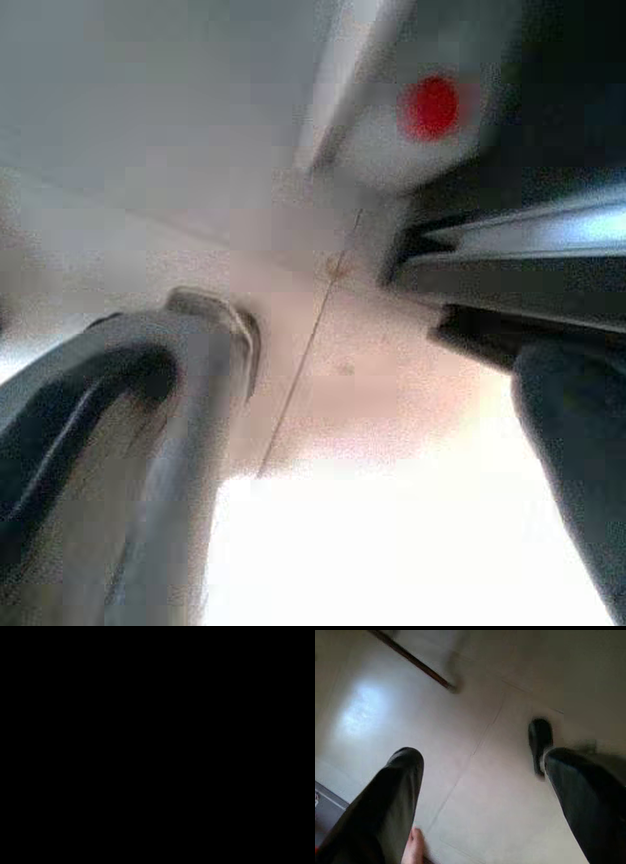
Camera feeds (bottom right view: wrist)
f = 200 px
1. Are the camera and the tiled floor near (475, 790) more than 520 millimeters apart? Return a boolean.
True
2. distance from pixel (427, 743) to the tiled floor near (475, 790) (millimetres)? Answer in a sentence.
It comes to 233 millimeters.
3. How much farther from the viewer is pixel (342, 804) than pixel (526, 802) (millimetres)? Tell me briefly.
Something like 102 millimeters.
4. Estimate depth: pixel (416, 682). Measure in millimetres. Tell me briefly.
675 millimeters, roughly.
5. Measure how far pixel (342, 804) and pixel (433, 788) are from each other. Measure in millimetres. Tell me briefly.
Around 373 millimeters, point to point.
6. What's the z-distance of pixel (433, 788) from the camera (millimetres)? Tell me briefly.
Estimated at 700 millimeters.
7. Looking at this photo, what's the depth of pixel (427, 743) (millimetres)? Tell me briefly.
Close to 688 millimeters.
8. How far is it from pixel (416, 682) over to pixel (444, 770) (millimetres)? Tell me briefly.
Around 319 millimeters.
